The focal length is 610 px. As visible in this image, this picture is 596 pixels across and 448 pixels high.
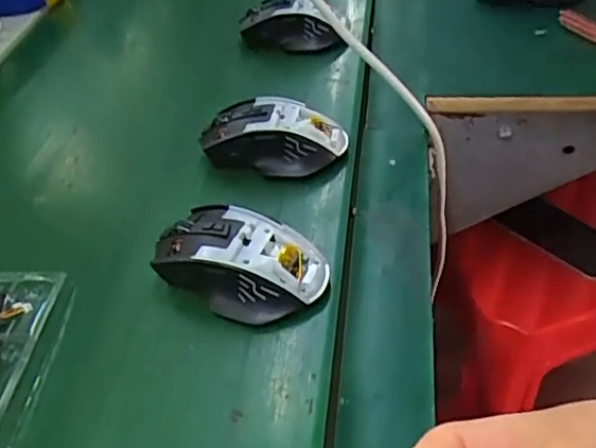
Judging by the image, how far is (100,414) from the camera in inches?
13.54

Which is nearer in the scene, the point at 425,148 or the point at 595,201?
the point at 425,148

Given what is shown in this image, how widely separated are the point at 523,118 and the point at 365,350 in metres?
0.290

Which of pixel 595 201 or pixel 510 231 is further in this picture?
pixel 595 201

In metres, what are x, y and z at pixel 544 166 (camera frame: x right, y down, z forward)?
(0.232, -0.054, 0.574)

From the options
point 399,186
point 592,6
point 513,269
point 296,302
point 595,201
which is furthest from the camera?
point 595,201

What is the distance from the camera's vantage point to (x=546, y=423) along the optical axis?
0.214 meters

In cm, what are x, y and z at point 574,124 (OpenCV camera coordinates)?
(24.1, -8.7, 53.2)

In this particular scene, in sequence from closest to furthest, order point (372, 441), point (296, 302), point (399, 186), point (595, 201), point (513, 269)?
point (372, 441) < point (296, 302) < point (399, 186) < point (513, 269) < point (595, 201)

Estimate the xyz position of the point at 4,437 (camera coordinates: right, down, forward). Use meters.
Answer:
(-0.160, 0.116, 0.332)

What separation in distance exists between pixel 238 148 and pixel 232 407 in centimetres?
20.9

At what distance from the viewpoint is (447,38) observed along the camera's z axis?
61.4 cm

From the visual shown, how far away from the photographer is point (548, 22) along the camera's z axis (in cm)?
58.5

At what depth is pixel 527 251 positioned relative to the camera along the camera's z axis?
0.794 metres

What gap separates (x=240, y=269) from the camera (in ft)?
1.211

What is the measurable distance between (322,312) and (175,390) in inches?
4.00

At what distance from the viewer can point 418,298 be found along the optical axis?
14.76 inches

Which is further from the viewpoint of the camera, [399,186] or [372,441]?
[399,186]

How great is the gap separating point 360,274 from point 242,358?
93 mm

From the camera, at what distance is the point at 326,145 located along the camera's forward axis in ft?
1.552

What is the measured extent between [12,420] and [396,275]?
0.240 meters

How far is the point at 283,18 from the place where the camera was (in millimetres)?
600

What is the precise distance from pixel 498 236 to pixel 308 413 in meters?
0.551
